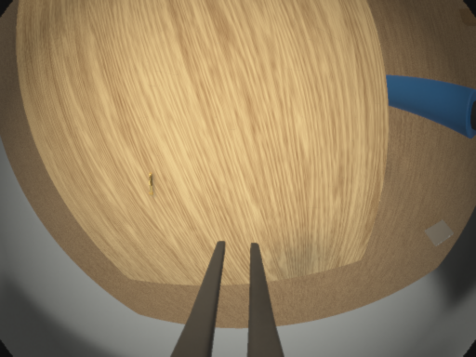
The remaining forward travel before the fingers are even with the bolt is 10.3 cm.
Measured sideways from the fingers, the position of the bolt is 11.4 cm left.
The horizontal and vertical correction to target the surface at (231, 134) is 1.2 cm left and 3.4 cm up.
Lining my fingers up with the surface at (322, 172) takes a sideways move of 8.9 cm right.
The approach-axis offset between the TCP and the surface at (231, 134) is 10.6 cm.
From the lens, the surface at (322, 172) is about 18.5 cm away.
